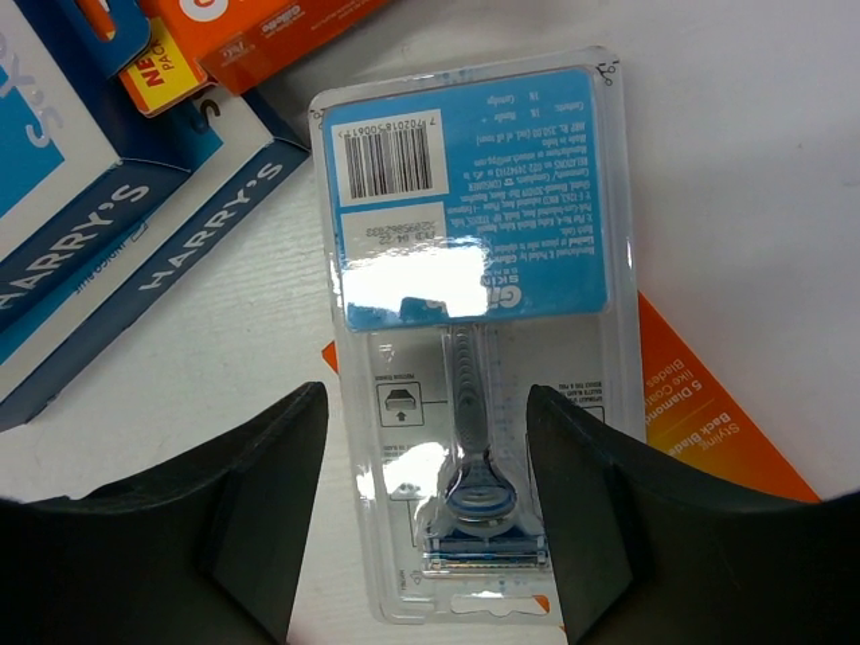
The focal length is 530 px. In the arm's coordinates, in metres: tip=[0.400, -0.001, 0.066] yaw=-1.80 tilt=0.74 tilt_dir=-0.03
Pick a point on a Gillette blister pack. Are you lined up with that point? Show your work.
Gillette blister pack: at (476, 191)
Spot straight below the gripper: (436, 360)
Error right in the picture ≈ 0.014 m
Error up in the picture ≈ 0.056 m
Picture right, in the arm's axes = (cos(yaw), sin(yaw)) = (cos(-1.80), sin(-1.80)) = (-0.227, -0.974)
Picture up, in the arm's axes = (-sin(yaw), cos(yaw)) = (0.974, -0.227)
Move = error right * picture right + error up * picture up = 0.014 * (-0.227, -0.974) + 0.056 * (0.974, -0.227) = (0.051, -0.026) m
Target = tip + move = (0.400, -0.001) + (0.051, -0.026) = (0.451, -0.027) m
Distance to move = sqrt(0.051^2 + (-0.026)^2) = 0.057 m
Lined up (within 0.02 m)? 0.057 >= 0.02, so no
